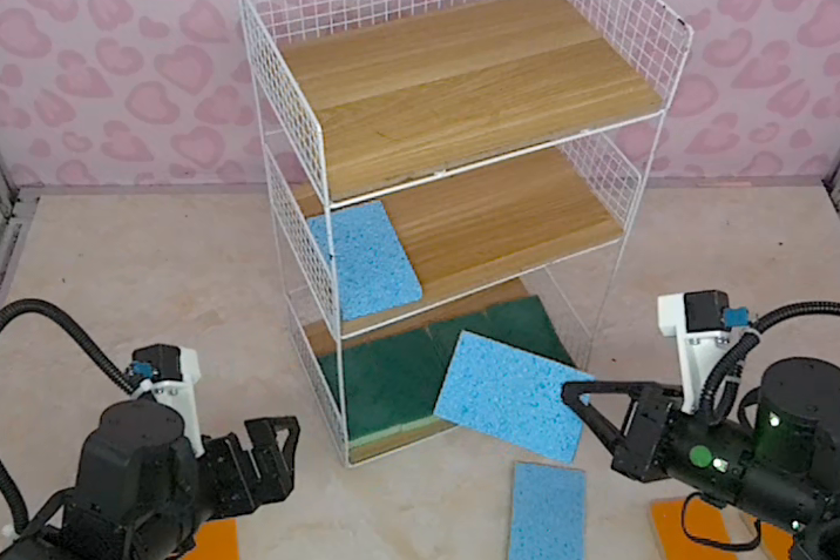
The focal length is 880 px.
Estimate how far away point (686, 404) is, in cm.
64.0
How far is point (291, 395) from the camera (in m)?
1.02
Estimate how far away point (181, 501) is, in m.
0.64
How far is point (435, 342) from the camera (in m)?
1.04
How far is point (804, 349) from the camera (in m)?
1.06
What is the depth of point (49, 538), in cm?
59.2
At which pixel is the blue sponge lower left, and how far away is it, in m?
(373, 268), 0.804 m
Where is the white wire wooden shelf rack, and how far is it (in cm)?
(445, 125), 70.0 cm
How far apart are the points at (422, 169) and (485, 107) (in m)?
0.09
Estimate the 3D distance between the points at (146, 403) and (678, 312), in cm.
39.7
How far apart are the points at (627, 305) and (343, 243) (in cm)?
45.7
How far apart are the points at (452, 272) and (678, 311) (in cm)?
22.2
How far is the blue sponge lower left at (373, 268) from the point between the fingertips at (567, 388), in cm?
20.4
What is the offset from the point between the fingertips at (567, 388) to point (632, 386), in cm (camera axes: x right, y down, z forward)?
3.9, -0.8, -5.2
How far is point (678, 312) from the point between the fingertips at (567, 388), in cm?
11.5
